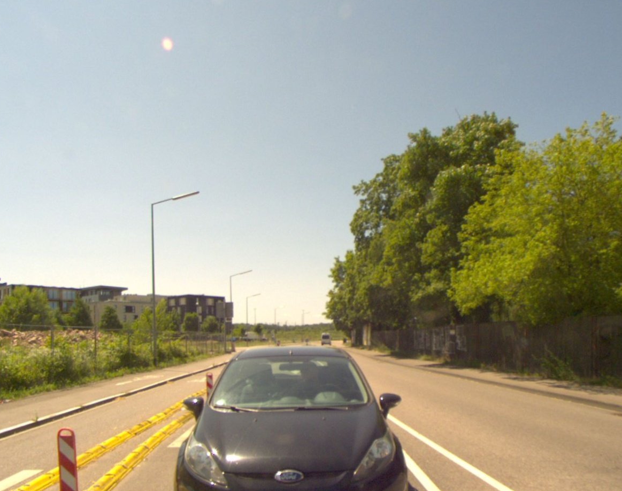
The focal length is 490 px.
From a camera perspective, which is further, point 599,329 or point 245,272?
point 245,272

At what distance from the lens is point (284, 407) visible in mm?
5603

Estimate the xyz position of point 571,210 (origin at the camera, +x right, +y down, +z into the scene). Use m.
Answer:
(7.96, -0.97, 15.46)

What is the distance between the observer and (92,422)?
9.53 m

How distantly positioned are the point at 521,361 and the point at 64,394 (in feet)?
53.9

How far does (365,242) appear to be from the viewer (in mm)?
38627

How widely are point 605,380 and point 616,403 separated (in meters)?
3.23

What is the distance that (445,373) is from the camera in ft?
65.5

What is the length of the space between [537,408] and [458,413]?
7.72 ft

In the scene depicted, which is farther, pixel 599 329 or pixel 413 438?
pixel 599 329

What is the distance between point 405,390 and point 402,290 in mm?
11251

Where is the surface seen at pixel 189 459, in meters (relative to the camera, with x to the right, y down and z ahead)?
(-0.85, 1.49, 3.18)

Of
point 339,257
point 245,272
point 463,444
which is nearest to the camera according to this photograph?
point 463,444

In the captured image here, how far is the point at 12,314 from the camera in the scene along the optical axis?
206 feet

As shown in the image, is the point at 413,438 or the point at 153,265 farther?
the point at 153,265

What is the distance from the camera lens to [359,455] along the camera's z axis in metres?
3.15

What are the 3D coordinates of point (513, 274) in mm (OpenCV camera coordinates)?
(5828, 883, 14205)

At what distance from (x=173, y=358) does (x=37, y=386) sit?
46.2 ft

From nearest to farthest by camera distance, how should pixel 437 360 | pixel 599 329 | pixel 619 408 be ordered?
1. pixel 619 408
2. pixel 599 329
3. pixel 437 360

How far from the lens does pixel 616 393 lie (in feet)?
41.5

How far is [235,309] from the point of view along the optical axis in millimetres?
45960

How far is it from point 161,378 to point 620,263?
16554 mm

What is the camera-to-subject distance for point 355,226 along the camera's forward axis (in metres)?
36.1
